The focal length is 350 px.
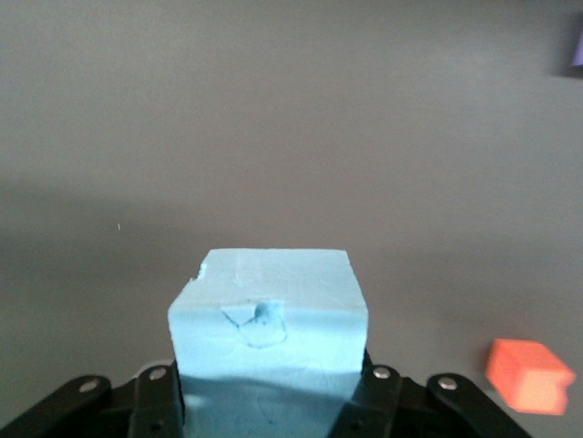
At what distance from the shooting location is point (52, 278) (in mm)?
468

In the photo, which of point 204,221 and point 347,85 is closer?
point 347,85

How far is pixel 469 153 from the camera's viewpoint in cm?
42.1

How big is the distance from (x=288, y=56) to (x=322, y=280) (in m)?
0.332

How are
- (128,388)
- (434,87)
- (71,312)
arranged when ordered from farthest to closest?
1. (71,312)
2. (434,87)
3. (128,388)

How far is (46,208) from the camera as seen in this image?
443mm

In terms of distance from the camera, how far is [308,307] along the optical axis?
4.55 inches

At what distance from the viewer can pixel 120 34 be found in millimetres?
391

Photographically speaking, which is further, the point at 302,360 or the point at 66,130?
the point at 66,130

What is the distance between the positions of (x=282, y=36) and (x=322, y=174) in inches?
6.33

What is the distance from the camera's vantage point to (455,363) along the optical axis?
495 millimetres

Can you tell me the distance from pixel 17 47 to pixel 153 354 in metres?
0.413

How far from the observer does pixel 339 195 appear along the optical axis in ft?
1.429

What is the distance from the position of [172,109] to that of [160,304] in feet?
0.837

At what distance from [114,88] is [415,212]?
0.390 meters

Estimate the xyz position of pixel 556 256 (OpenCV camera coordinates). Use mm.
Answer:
(340, 47, 453)

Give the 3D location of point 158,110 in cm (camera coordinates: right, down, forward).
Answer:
(-15.9, -12.8, 41.2)

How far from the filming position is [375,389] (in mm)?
106

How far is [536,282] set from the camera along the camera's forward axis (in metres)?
0.462

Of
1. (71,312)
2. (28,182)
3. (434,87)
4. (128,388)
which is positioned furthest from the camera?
(71,312)

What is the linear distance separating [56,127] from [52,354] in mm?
318

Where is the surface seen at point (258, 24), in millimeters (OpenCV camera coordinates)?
(-40, -217, 388)

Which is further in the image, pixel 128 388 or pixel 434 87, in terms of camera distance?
pixel 434 87
